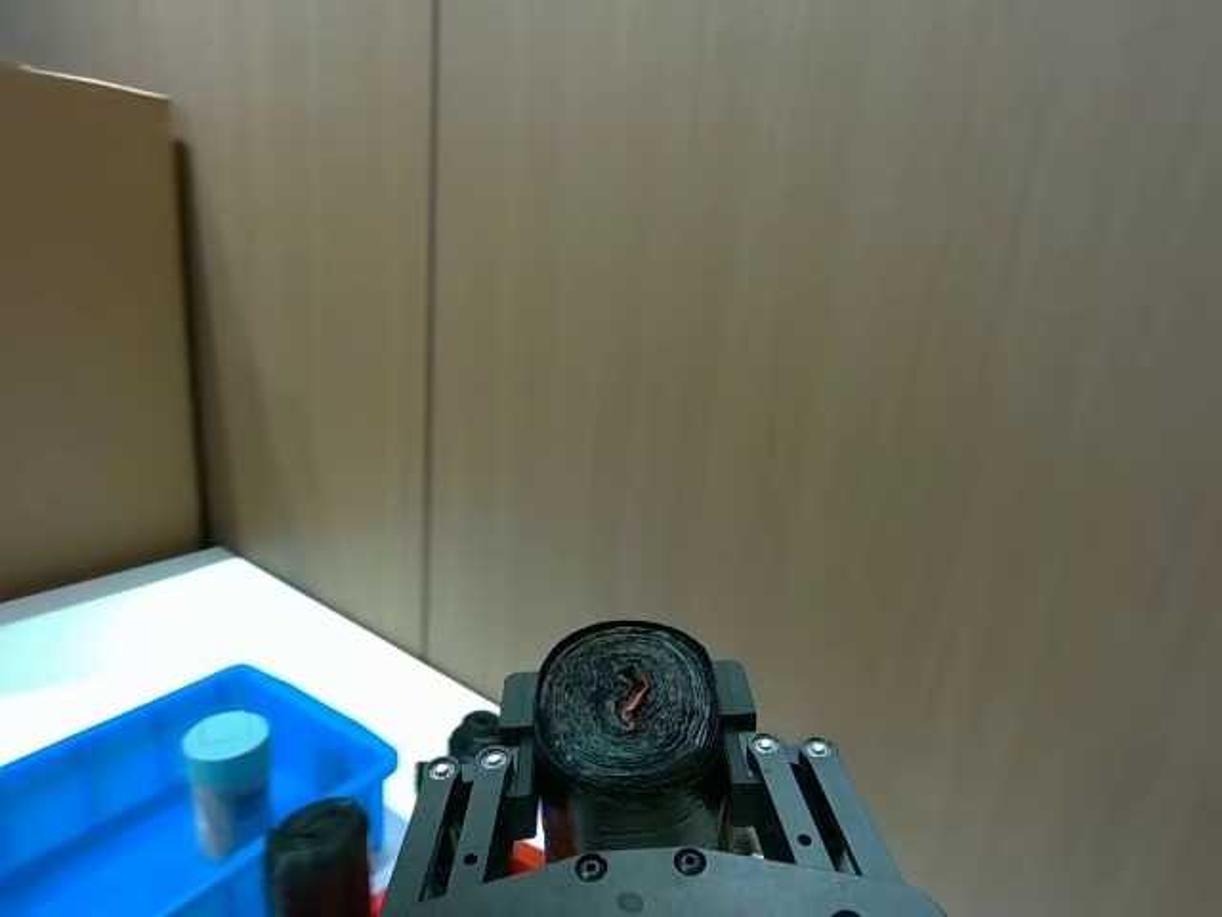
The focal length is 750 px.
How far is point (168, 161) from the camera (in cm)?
82.2
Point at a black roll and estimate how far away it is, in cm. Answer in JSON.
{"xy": [625, 702], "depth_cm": 14.3}
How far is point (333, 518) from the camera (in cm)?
78.3
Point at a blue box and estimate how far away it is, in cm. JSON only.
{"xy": [100, 841], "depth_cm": 48.5}
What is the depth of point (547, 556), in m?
0.61
